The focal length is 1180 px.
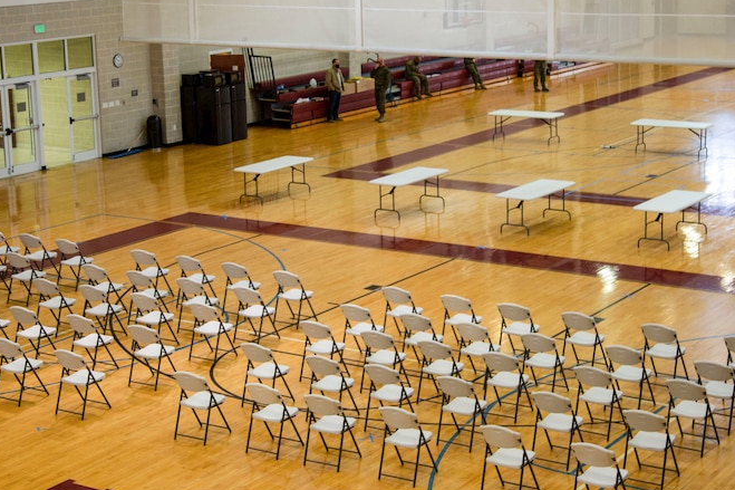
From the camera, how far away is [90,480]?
11.2 metres

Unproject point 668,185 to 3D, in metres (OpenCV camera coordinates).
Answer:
(5.61, -1.10, 22.07)

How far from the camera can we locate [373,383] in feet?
42.4

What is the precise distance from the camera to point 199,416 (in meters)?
12.6

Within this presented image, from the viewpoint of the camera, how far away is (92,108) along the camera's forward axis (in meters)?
26.7

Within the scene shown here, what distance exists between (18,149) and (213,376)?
13.5 metres

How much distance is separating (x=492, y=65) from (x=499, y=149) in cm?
1194

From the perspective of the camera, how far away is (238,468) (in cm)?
1134

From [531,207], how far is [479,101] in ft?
42.3

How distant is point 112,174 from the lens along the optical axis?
83.0ft

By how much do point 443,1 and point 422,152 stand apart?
33.8ft

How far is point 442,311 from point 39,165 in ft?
44.0

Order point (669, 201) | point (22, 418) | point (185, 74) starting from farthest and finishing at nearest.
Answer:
point (185, 74) → point (669, 201) → point (22, 418)

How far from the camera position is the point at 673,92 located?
33426mm

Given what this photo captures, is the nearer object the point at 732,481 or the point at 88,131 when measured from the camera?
the point at 732,481

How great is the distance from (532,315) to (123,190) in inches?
443

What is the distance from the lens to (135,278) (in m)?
15.5

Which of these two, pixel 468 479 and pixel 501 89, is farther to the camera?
pixel 501 89

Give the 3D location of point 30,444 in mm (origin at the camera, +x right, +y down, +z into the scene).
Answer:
(-3450, 2045, 12030)

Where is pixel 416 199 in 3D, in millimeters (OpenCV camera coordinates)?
(914, -852, 22003)

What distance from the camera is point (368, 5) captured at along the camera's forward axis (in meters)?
16.0

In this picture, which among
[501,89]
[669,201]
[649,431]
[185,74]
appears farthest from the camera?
[501,89]

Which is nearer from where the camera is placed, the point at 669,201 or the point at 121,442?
the point at 121,442
